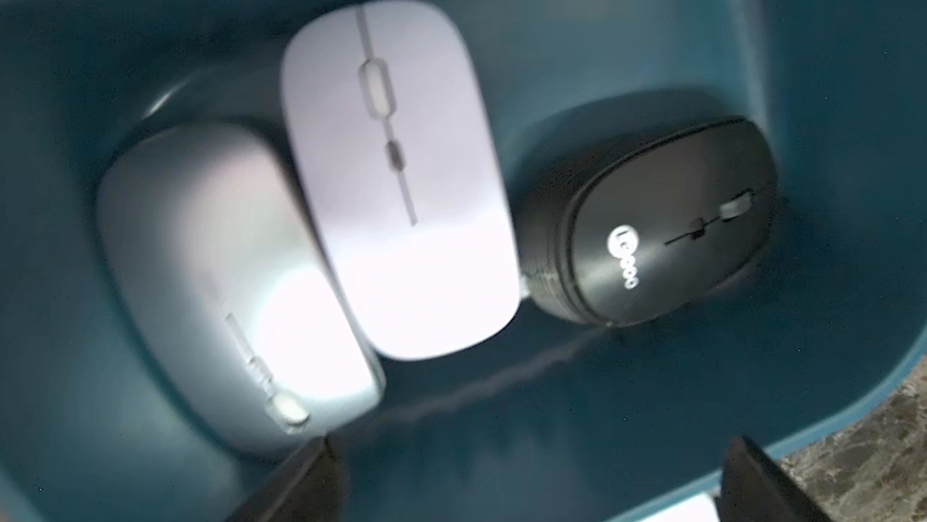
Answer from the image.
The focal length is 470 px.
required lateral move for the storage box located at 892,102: right
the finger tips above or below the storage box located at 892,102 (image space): below
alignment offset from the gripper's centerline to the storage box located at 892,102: right: 101 millimeters; up: 50 millimeters
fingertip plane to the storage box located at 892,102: 65 millimeters
